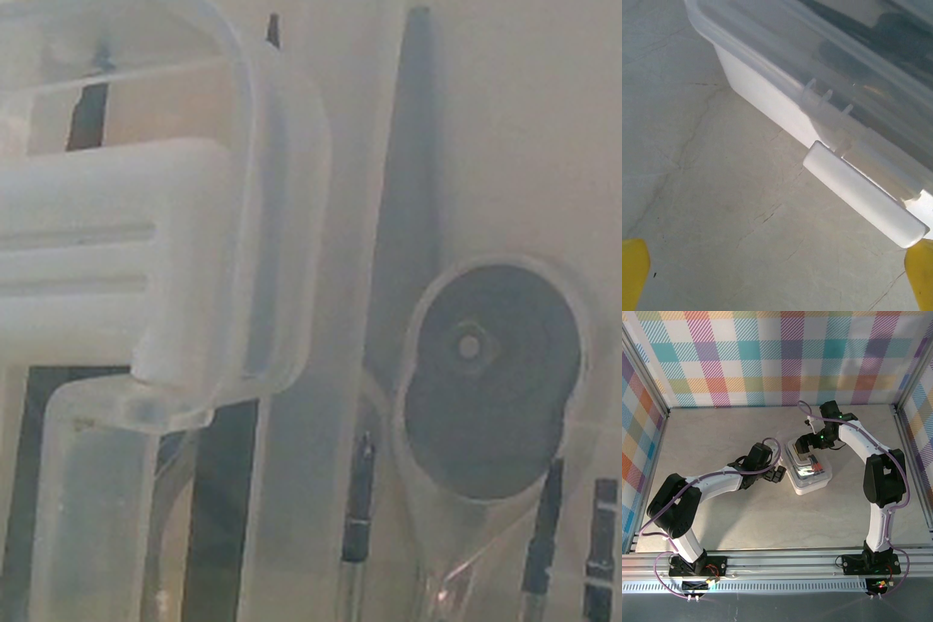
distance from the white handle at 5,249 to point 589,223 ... 11.7 cm
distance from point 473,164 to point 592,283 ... 3.5 cm
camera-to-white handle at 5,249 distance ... 9.5 cm
